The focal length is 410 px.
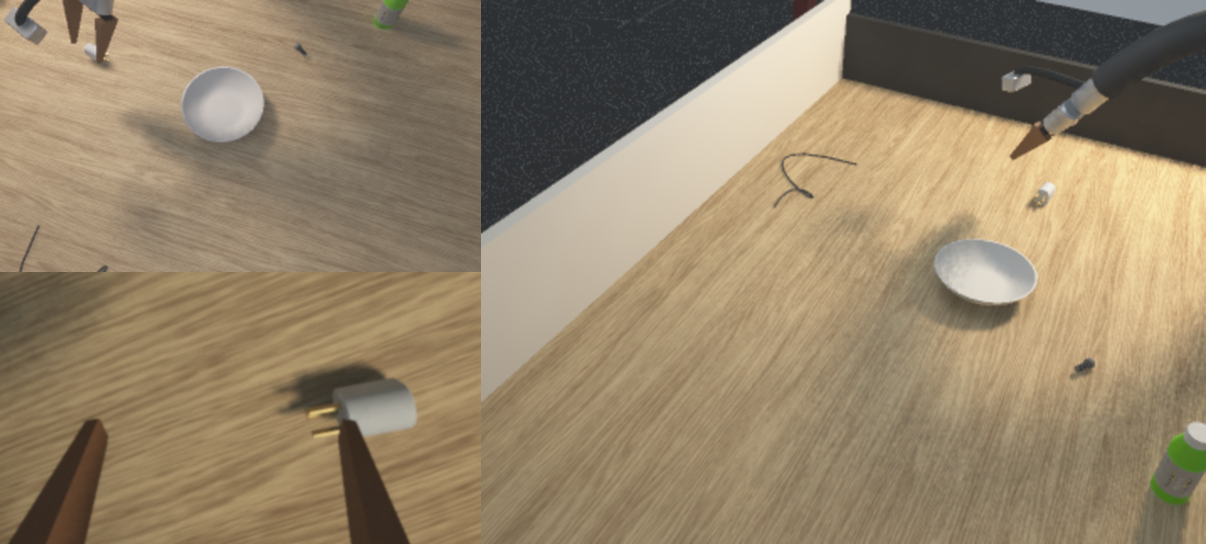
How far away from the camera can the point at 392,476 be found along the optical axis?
249mm

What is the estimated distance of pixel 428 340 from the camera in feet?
0.730

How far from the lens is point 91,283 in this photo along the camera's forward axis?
21.2cm

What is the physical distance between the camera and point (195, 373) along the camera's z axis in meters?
0.228

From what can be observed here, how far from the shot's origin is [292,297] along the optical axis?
21.4cm
